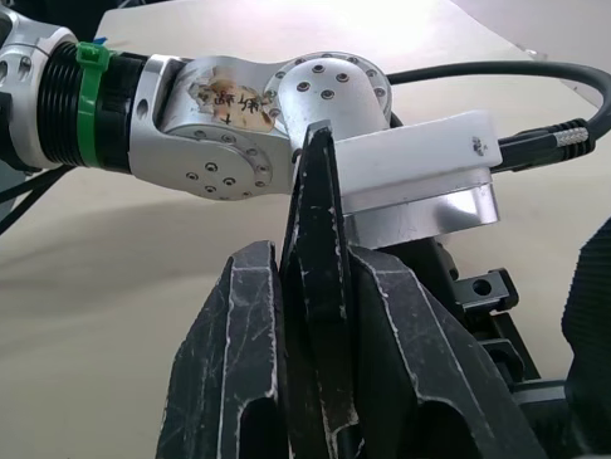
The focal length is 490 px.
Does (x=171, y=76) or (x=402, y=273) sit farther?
(x=171, y=76)

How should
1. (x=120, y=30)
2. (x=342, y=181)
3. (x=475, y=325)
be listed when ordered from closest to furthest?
1. (x=342, y=181)
2. (x=475, y=325)
3. (x=120, y=30)

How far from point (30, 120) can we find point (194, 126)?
71 mm

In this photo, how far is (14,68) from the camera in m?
0.20

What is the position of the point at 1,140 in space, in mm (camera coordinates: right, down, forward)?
(-134, -39, 208)

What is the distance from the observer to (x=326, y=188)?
85 millimetres

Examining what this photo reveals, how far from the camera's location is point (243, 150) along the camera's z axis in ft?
0.70

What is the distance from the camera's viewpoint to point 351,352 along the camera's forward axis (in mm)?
81

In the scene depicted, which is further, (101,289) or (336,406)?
(101,289)

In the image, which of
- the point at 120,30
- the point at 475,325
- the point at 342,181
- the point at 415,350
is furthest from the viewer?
the point at 120,30

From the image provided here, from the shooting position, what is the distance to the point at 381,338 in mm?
70

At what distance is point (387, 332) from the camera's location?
69mm

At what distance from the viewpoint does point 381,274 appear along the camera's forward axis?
0.265 ft

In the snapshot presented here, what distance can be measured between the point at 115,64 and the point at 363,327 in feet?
0.59

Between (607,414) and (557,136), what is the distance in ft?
0.23

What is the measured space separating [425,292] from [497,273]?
0.09 meters

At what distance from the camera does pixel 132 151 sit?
21.2 centimetres

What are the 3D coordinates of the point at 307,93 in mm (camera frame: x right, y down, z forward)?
(1, -56, 202)

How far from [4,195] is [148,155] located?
10.5 centimetres

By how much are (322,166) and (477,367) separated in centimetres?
4.0

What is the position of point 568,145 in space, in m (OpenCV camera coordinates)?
(0.069, -0.022, 0.132)

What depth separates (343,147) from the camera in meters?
0.12

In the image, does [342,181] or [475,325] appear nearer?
[342,181]
